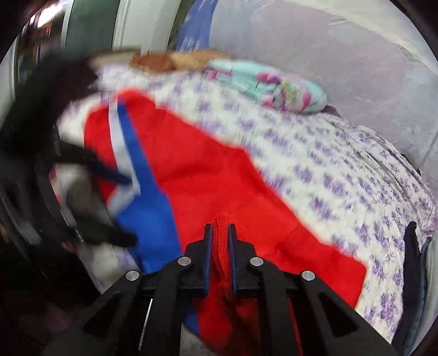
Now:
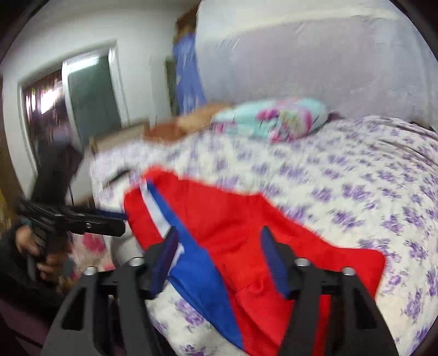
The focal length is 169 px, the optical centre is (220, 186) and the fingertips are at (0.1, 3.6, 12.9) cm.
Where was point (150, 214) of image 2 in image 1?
[112, 137]
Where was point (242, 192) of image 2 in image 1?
[222, 141]
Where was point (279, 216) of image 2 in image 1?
[258, 179]
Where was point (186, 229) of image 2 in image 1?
[148, 162]
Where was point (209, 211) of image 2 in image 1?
[181, 148]
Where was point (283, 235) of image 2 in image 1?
[259, 201]
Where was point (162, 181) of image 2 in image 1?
[135, 104]
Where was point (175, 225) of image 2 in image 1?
[135, 155]
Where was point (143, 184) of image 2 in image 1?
[113, 105]
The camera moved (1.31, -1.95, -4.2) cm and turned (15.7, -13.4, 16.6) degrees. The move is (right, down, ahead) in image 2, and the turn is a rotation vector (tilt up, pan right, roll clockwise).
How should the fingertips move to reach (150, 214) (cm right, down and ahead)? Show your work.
Same point in image 1: (112, 137)
Lens distortion: too large to triangulate
Estimated depth ≈ 26.6 cm
Right of the camera ≈ -11.7 cm
Down from the camera ≈ 4.6 cm
Offset = (right, down, depth) − fingertips = (-11.7, 4.6, 26.6) − (0.1, 3.6, 12.9) = (-11.8, 1.0, 13.7) cm
Between the fingers? no
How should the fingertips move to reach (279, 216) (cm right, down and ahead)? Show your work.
Same point in image 1: (258, 179)
Lens distortion: too large to triangulate
Estimated depth ≈ 23.7 cm
Right of the camera ≈ 8.9 cm
Down from the camera ≈ 4.4 cm
Offset = (right, down, depth) − fingertips = (8.9, 4.4, 23.7) − (0.1, 3.6, 12.9) = (8.8, 0.8, 10.8) cm
Between the fingers? no
